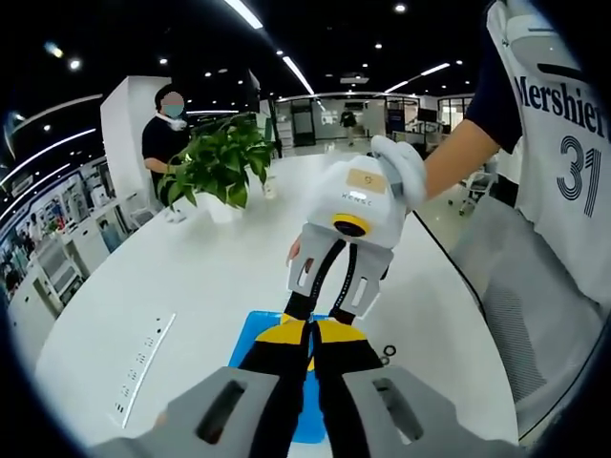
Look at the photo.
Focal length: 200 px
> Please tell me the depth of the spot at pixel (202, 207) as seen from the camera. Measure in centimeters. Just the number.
82.5
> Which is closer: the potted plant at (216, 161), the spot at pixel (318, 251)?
spot at pixel (318, 251)
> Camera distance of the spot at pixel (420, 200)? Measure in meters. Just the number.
0.129
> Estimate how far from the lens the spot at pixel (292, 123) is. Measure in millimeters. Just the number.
5803
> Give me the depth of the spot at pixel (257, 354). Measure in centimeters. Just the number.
6.9
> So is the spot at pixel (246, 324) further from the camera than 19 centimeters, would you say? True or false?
true
